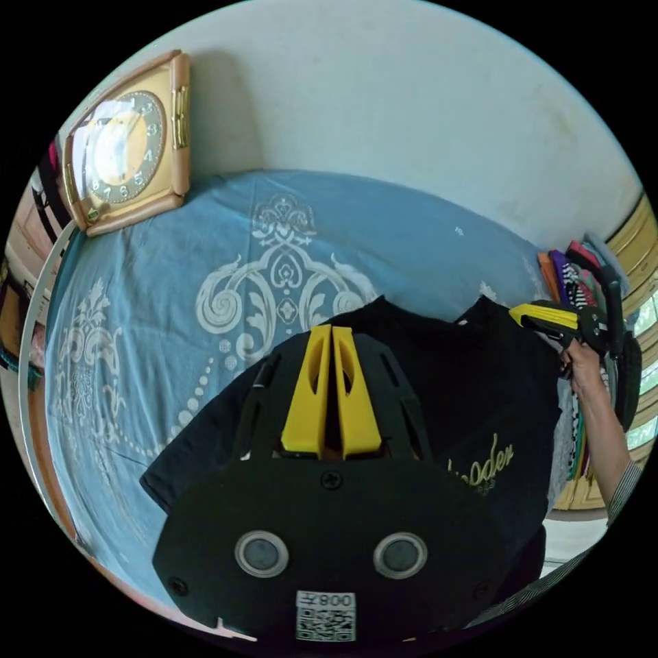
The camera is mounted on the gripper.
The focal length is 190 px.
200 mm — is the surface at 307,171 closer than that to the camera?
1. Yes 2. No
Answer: 2. No
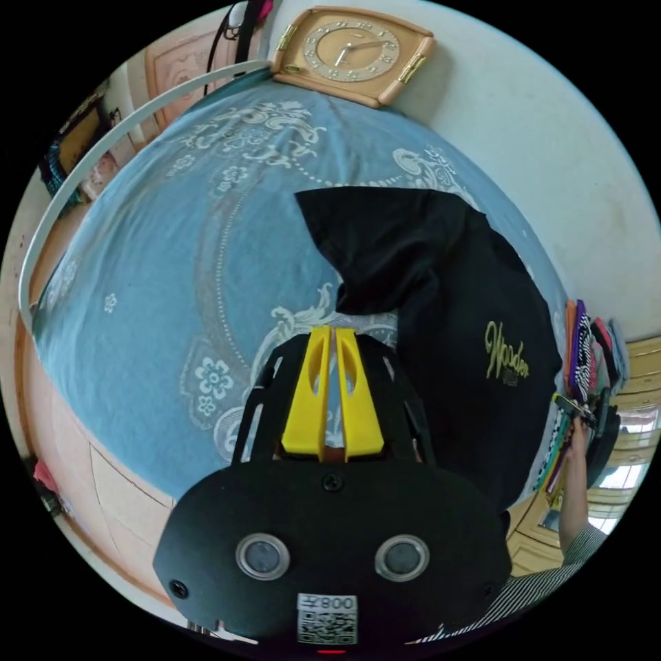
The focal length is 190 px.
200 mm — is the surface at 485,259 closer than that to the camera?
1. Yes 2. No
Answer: 2. No
